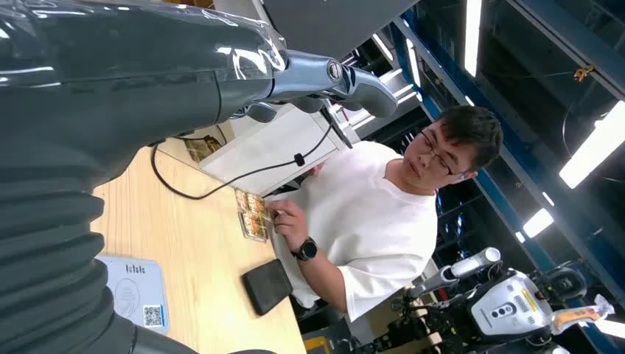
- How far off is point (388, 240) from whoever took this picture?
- 77.9 cm or so.
